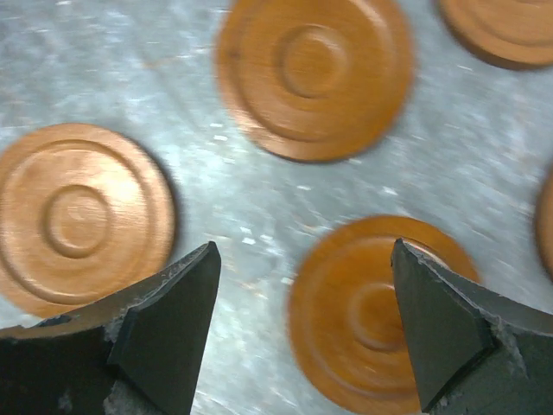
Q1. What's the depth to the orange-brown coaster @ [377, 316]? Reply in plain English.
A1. The distance from the camera to the orange-brown coaster @ [377, 316] is 20.0 centimeters.

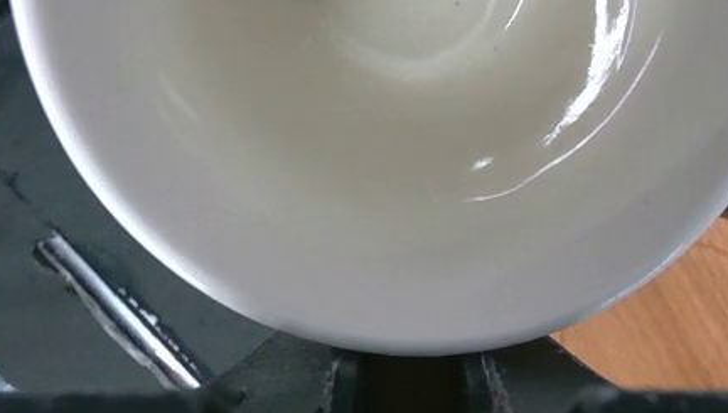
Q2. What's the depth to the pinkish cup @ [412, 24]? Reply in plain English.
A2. The distance from the camera to the pinkish cup @ [412, 24] is 12.8 centimeters.

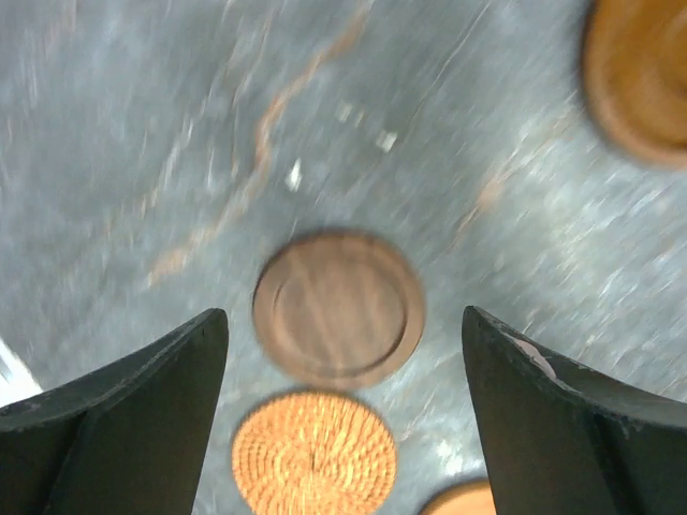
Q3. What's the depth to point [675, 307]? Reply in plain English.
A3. The distance from the camera to point [675, 307] is 24.9 centimeters.

